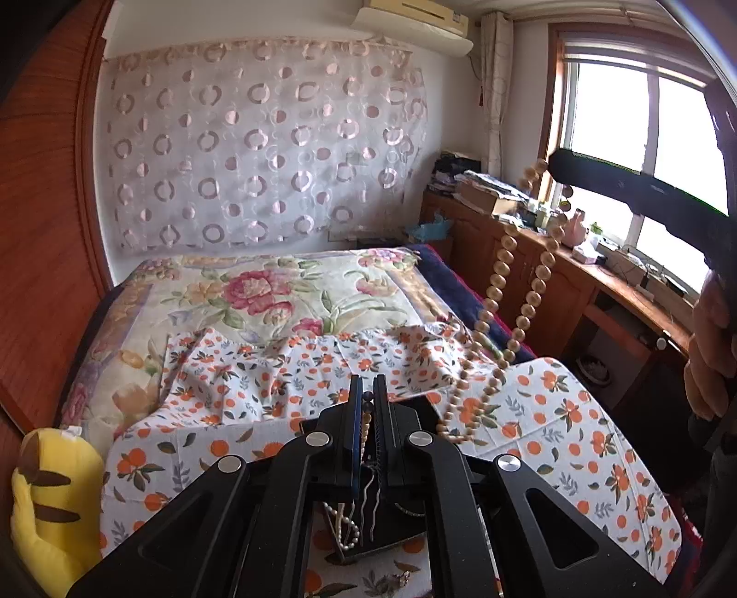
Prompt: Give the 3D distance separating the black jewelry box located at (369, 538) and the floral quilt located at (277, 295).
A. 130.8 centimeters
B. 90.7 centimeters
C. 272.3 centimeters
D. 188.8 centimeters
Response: B

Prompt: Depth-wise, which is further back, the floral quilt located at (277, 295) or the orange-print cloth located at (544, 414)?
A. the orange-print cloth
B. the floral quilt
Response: B

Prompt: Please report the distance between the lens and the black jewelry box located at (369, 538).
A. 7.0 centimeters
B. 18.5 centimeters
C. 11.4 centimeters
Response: B

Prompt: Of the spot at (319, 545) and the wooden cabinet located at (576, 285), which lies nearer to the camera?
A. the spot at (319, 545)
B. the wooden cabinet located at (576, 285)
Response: A

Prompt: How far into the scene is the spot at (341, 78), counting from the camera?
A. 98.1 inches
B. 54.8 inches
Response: B

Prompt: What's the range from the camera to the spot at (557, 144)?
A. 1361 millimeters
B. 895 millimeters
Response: A

